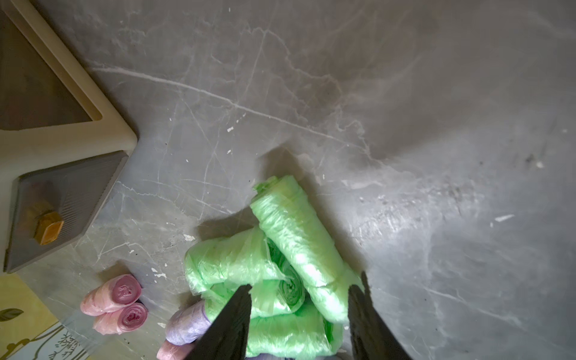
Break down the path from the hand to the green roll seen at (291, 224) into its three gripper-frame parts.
3 millimetres left, 3 millimetres up and 46 millimetres forward to get there.
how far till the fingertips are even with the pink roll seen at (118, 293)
121 millimetres ahead.
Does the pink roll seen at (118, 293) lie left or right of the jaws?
Left, as far as I can tell.
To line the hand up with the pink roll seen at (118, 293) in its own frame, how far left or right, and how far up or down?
The sideways and vertical offset from the gripper's axis to the pink roll seen at (118, 293) is 245 millimetres left and 167 millimetres down.
